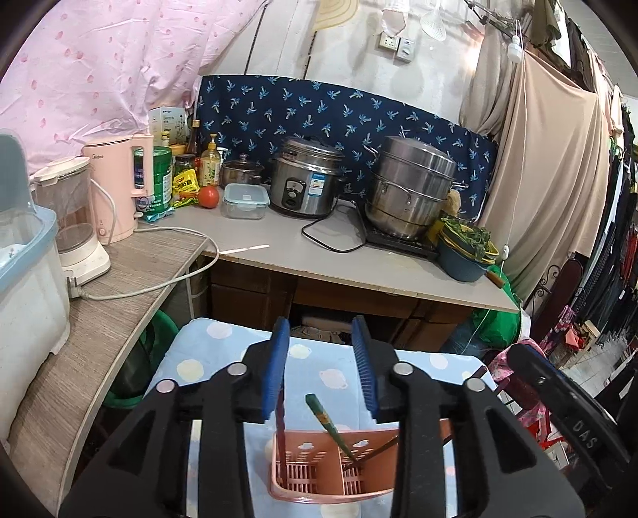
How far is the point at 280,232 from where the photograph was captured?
0.732 meters

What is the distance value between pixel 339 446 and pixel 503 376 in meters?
1.032

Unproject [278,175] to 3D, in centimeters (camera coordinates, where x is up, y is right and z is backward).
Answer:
(28.3, -14.1, -79.4)

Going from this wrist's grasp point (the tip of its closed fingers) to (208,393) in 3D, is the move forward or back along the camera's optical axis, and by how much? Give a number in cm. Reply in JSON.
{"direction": "back", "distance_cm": 6.8}

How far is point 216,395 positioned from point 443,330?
1.012 meters

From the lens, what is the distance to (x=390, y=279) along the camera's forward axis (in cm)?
65.0

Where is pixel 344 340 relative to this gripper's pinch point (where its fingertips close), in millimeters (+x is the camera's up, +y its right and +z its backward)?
(-369, 120, -1033)

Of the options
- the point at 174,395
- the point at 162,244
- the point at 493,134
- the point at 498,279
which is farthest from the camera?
the point at 493,134

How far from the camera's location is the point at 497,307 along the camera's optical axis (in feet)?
2.189

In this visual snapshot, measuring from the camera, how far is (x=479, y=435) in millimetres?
44

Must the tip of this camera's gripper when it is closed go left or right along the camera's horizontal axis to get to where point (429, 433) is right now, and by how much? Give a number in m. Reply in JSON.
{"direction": "right", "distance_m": 0.030}

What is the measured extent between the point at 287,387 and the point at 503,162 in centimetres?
121.3

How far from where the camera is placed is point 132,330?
283 millimetres

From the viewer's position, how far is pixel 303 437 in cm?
17.9

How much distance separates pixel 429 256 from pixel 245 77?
1.051 meters

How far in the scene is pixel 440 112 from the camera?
96.7 centimetres

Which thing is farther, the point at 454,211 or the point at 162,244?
the point at 454,211

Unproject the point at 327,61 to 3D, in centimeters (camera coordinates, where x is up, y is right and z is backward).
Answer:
(90.9, 3.5, -85.9)

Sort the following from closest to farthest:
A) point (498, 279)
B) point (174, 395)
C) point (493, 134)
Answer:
point (174, 395) → point (498, 279) → point (493, 134)

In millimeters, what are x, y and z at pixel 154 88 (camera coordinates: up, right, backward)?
(613, -598, -567)

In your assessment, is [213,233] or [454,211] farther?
[454,211]

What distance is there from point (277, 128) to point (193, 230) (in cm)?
63.3

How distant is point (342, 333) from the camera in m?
1.171

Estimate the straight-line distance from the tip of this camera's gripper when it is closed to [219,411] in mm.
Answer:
80

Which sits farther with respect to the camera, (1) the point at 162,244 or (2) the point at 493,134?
(2) the point at 493,134

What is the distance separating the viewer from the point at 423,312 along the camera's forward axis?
83.9cm

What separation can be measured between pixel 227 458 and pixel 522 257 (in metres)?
1.517
